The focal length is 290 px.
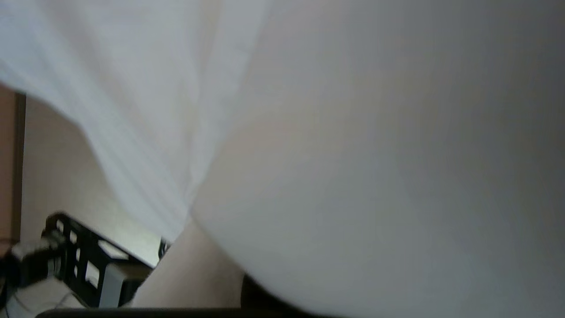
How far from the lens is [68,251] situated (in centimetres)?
60.3

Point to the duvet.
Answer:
(353,154)

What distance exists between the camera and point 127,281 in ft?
1.720

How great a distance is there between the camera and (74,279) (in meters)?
0.613

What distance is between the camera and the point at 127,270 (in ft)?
1.787

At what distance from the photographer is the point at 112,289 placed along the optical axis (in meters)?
0.534
